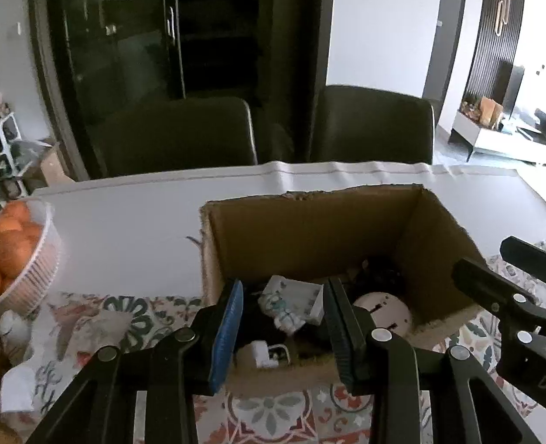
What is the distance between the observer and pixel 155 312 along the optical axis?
12.19 inches

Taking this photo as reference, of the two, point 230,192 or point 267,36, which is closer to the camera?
point 230,192

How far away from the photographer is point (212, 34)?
111.7cm

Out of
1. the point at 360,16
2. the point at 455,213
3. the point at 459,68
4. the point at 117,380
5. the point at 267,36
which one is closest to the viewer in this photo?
the point at 117,380

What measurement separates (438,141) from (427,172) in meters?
2.363

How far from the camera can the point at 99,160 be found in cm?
144.8

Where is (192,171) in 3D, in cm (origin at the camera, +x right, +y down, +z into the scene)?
(-16.6, -10.3, 52.8)

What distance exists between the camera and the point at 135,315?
303 millimetres

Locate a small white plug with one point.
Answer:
[261, 352]

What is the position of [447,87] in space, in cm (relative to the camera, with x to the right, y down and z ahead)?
(185.0, -143.4, 214.7)

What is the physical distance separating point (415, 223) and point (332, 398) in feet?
0.717

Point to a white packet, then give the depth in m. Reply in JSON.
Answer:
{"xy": [298, 295], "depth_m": 0.290}

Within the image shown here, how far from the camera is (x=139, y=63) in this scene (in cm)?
108.6

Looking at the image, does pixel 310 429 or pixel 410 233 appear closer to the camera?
pixel 310 429

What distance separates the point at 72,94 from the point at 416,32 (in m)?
1.917

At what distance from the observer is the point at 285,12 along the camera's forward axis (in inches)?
42.79

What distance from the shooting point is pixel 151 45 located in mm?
1031

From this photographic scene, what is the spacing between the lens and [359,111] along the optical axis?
2.205 feet

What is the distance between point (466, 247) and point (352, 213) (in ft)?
0.402
